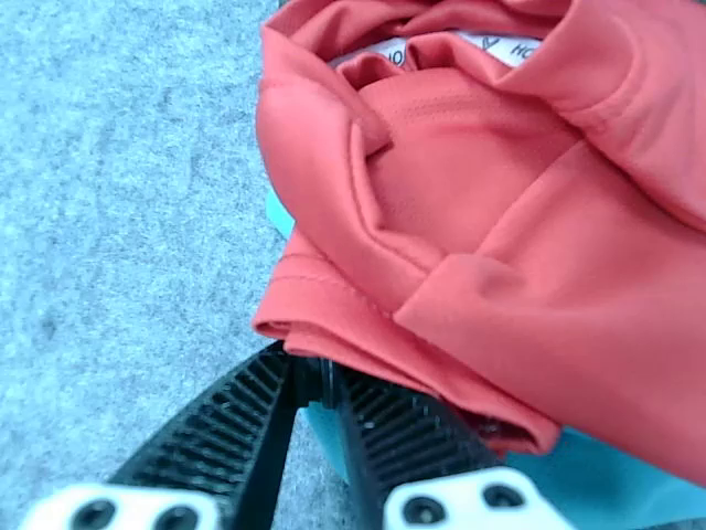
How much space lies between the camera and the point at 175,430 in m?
0.089

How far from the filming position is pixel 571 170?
4.45 inches

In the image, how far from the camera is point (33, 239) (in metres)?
0.171

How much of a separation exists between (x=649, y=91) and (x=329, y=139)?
64mm

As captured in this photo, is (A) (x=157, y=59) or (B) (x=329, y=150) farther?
(A) (x=157, y=59)

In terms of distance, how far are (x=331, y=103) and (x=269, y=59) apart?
29 mm

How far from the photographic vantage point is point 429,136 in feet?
0.407

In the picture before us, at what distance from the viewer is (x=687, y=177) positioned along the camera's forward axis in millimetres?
104

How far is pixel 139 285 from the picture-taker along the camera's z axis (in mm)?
164

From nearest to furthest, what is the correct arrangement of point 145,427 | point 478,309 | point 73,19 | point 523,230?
point 478,309 < point 523,230 < point 145,427 < point 73,19

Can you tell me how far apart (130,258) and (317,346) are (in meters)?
0.098

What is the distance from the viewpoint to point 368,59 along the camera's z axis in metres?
0.141

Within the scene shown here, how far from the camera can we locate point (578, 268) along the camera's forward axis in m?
0.101

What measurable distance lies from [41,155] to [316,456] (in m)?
0.143

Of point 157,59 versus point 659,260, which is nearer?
point 659,260

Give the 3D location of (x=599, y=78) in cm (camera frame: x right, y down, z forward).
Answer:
(5.2, -3.6, 10.1)

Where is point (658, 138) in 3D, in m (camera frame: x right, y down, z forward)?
(0.065, -0.024, 0.103)

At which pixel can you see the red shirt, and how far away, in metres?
[496, 221], 0.112 metres
